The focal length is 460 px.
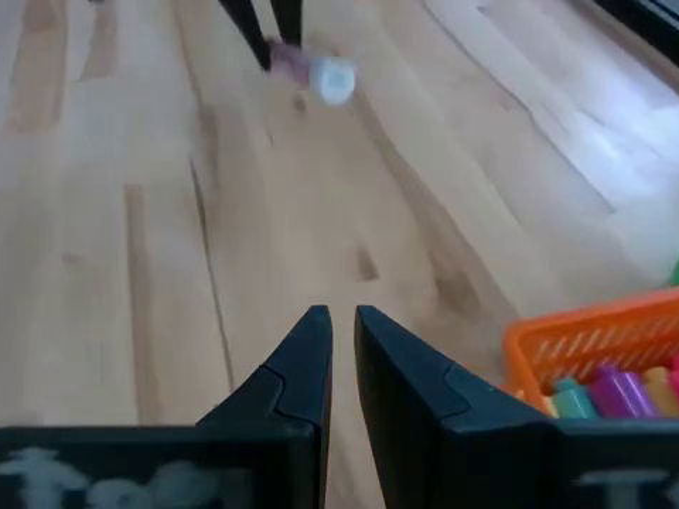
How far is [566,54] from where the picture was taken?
364 millimetres

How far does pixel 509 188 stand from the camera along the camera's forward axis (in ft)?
0.931

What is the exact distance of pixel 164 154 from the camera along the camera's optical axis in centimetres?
29.9

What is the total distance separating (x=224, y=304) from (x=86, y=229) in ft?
0.336

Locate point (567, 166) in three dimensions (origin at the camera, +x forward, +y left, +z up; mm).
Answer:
(295, -141, 55)

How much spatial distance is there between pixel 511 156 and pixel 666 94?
0.441ft

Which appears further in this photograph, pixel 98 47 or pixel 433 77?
pixel 98 47

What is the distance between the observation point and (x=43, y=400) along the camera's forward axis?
0.673 feet

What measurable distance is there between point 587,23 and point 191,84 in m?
0.324

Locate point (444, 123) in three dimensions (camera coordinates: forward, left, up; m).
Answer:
(0.318, -0.071, 0.089)

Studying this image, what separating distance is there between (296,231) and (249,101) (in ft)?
0.413

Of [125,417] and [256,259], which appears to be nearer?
[125,417]

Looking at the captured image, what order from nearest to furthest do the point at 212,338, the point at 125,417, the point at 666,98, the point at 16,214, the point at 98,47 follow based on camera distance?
the point at 125,417 < the point at 212,338 < the point at 16,214 < the point at 666,98 < the point at 98,47

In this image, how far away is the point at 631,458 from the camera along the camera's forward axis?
0.122 ft

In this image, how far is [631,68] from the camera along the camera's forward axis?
0.352m

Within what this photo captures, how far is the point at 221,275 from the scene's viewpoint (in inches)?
9.70

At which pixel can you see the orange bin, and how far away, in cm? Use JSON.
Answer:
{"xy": [621, 347], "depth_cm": 18.9}

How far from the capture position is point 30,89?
340 millimetres
